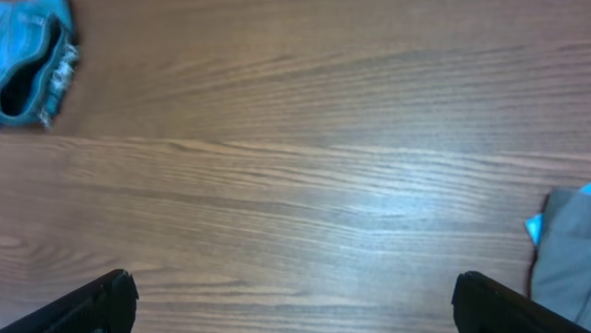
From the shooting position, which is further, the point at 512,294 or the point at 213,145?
the point at 213,145

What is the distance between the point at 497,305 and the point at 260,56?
0.429 meters

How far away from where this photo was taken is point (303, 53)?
1.431 feet

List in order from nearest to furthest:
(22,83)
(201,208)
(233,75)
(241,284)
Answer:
1. (241,284)
2. (201,208)
3. (233,75)
4. (22,83)

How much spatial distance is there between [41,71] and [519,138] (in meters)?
0.649

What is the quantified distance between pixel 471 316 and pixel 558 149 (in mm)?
323

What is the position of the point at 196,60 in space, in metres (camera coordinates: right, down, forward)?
(-0.142, -0.152, 0.486)

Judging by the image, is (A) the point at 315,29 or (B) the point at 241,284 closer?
(B) the point at 241,284

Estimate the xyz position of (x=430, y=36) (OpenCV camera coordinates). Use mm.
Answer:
(157, -151, 392)

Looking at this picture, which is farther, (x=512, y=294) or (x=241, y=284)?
(x=241, y=284)

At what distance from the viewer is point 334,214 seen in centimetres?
37.6

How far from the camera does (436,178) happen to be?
0.354 meters

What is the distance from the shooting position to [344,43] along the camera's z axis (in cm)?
42.3

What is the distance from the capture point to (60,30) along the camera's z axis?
534 millimetres

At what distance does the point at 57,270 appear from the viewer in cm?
46.8

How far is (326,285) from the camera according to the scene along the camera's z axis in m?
0.360

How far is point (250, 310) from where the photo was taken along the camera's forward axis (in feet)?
1.238

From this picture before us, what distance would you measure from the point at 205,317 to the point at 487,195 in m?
0.332

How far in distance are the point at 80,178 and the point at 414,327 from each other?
48.3 cm

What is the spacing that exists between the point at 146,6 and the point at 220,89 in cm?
22.5

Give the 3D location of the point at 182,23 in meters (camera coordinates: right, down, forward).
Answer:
(-0.172, -0.217, 0.512)

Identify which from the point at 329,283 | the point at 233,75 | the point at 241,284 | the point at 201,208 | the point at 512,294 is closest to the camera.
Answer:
the point at 512,294

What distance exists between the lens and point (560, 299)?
294 millimetres
